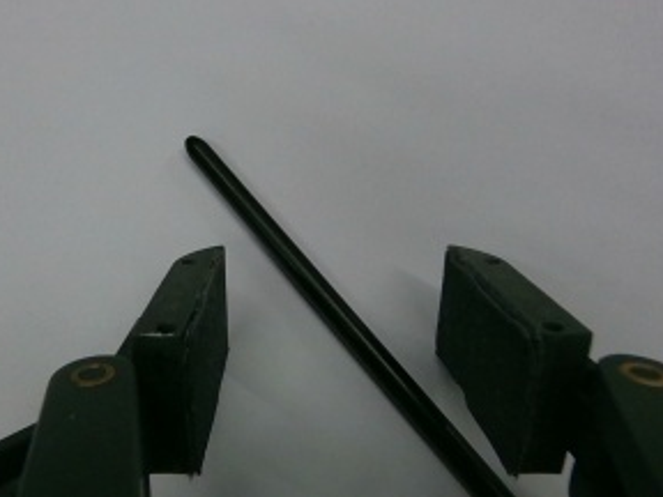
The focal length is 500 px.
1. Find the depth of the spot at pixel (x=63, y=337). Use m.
Approx. 0.10 m.
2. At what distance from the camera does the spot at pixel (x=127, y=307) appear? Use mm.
Approx. 108 mm.
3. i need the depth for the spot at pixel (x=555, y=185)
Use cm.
Approx. 13 cm.
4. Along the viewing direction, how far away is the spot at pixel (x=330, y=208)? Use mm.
Approx. 122 mm.
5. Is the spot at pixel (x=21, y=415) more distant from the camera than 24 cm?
No.
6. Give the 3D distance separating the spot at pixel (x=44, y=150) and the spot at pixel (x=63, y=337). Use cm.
Approx. 5 cm.
